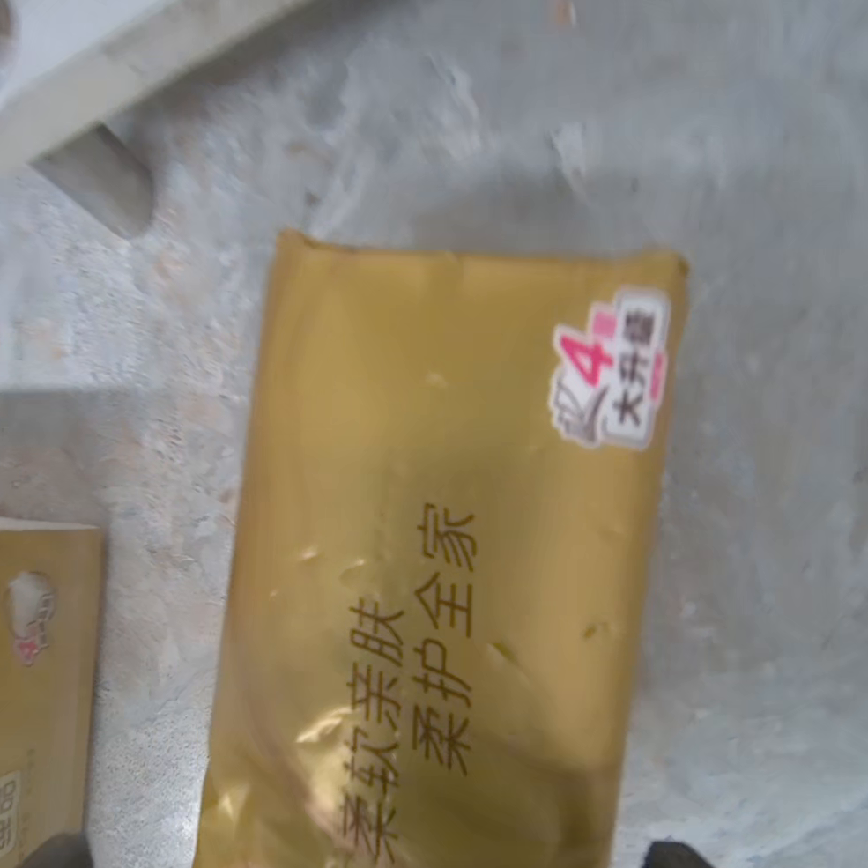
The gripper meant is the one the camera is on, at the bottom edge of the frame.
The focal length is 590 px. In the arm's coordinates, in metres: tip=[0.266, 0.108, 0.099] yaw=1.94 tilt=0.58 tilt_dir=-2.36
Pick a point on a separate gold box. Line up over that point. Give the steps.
Separate gold box: at (439, 563)
Spot straight below the gripper: (383, 832)
Offset right in the picture: about 0.010 m
Offset up in the picture: about 0.045 m
Picture right, in the arm's axes = (cos(yaw), sin(yaw)) = (cos(1.94), sin(1.94)) = (-0.361, 0.933)
Picture up, in the arm's axes = (-sin(yaw), cos(yaw)) = (-0.933, -0.361)
Move = offset right * picture right + offset up * picture up = 0.010 * (-0.361, 0.933) + 0.045 * (-0.933, -0.361) = (-0.046, -0.007) m
New position = tip + move = (0.266, 0.108) + (-0.046, -0.007) = (0.220, 0.101) m
Distance to move = sqrt((-0.046)^2 + (-0.007)^2) = 0.047 m
Lined up to begin with (within 0.02 m)? 0.047 >= 0.02, so no
